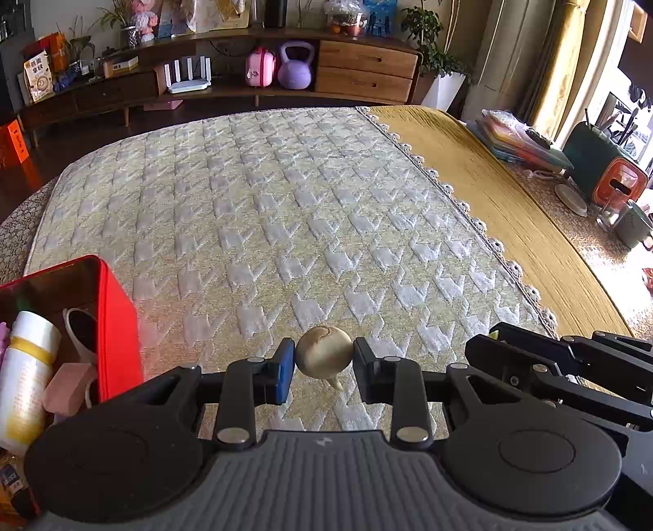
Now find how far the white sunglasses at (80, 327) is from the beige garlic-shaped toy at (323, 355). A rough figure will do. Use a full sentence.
The straight-line distance between the beige garlic-shaped toy at (323, 355) and the white sunglasses at (80, 327) is 0.17 metres.

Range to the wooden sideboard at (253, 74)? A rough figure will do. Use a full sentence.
Along the camera's viewing axis, the wooden sideboard at (253, 74) is 1.28 metres out.

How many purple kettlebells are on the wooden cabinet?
Just one.

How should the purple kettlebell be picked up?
Grip it firmly by its top handle and lift with care, as it may be heavy.

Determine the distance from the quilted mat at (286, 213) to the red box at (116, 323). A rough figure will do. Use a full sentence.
The actual distance between the quilted mat at (286, 213) and the red box at (116, 323) is close to 0.19 metres.

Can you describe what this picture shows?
A black robotic gripper is at a table covered with a patterned cloth, with a filled red container to the left and a wooden cabinet and plants in the background.

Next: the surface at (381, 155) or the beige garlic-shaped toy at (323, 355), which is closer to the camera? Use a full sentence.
The surface at (381, 155) and the beige garlic-shaped toy at (323, 355) differ in depth, and the closer of them is the beige garlic-shaped toy at (323, 355).

